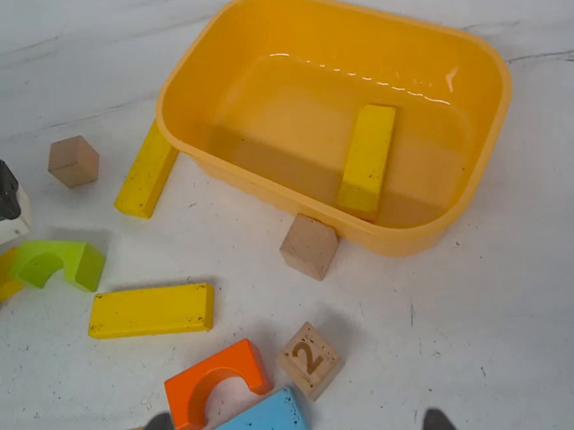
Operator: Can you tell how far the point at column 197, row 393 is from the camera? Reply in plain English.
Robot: The point at column 197, row 393 sits 0.293 m from the camera.
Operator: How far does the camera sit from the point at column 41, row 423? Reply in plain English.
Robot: From where the picture was taken, the point at column 41, row 423 is about 0.326 m away.
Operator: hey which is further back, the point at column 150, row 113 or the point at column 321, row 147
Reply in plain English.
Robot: Of the point at column 150, row 113 and the point at column 321, row 147, the camera is farther from the point at column 150, row 113.
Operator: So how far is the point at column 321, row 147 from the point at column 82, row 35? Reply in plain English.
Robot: From the point at column 321, row 147 to the point at column 82, row 35 it is 0.328 m.
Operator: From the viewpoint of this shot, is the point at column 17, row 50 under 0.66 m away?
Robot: Yes
